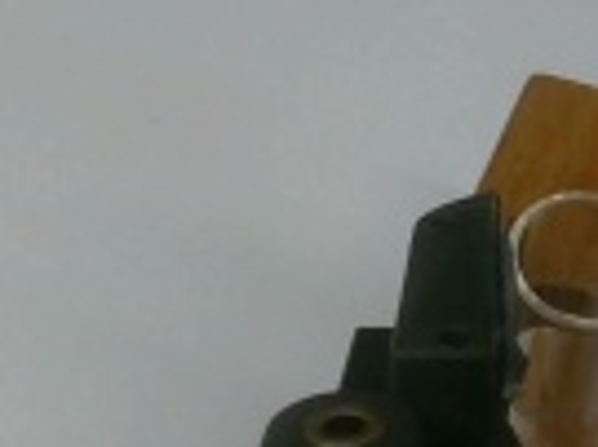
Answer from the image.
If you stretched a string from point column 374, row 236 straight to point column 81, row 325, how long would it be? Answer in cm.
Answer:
Roughly 6.7 cm.
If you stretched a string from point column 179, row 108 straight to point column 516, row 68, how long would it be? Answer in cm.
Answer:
Roughly 8.9 cm.
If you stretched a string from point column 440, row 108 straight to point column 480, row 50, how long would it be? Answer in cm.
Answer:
Roughly 2.4 cm.
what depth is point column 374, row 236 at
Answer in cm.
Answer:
Roughly 22.7 cm.
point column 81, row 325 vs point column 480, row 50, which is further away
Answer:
Point column 480, row 50.
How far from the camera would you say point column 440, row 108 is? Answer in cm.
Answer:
Roughly 24.9 cm.
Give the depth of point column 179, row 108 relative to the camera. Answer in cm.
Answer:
Roughly 26.0 cm.
